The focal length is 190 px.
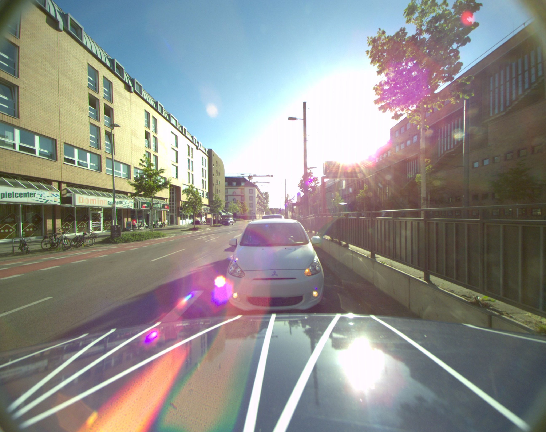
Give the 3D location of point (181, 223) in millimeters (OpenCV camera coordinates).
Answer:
(-17976, 1102, 37302)

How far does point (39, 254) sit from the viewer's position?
10151 millimetres

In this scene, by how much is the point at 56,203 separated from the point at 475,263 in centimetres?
2294

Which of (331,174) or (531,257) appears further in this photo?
(331,174)

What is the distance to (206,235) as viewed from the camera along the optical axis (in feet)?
63.4

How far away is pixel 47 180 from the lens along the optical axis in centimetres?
1493

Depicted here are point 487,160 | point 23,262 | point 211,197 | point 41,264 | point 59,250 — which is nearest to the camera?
point 41,264

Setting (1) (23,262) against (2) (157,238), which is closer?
(1) (23,262)

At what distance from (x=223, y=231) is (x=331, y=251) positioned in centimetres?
1829

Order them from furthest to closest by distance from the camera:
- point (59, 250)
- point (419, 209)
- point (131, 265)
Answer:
point (419, 209) → point (59, 250) → point (131, 265)

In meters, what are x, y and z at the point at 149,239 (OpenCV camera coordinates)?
(-10.55, 1.80, 16.29)

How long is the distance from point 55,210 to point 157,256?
14650 mm

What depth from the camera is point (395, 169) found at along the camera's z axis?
43179mm

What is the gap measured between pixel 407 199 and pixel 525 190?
86.6ft

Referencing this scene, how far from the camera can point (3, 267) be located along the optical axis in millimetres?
7574

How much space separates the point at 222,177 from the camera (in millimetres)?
60529

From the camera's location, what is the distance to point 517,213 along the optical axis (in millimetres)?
21405

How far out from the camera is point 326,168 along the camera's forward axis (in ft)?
27.9

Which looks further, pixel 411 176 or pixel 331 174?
pixel 411 176

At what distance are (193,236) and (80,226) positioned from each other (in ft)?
34.5

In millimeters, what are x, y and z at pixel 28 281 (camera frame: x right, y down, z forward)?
(-7376, 1885, 5768)

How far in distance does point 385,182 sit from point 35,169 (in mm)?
54193

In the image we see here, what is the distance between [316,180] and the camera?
720 inches
